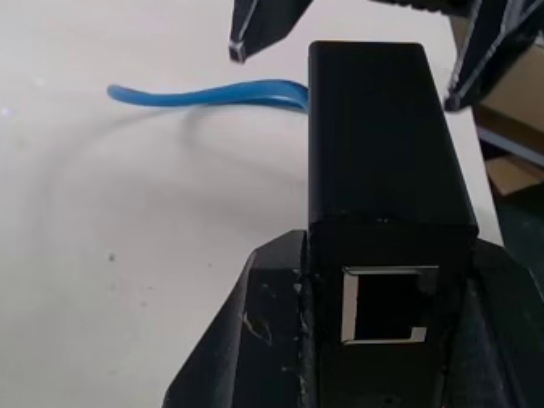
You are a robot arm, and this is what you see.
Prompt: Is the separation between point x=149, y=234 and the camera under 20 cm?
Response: No

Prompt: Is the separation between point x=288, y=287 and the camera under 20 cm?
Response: Yes

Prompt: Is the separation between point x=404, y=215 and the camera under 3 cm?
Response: No

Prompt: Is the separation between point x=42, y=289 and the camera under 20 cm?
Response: No

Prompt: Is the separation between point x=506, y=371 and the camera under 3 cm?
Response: No

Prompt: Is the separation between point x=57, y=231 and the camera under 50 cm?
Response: Yes

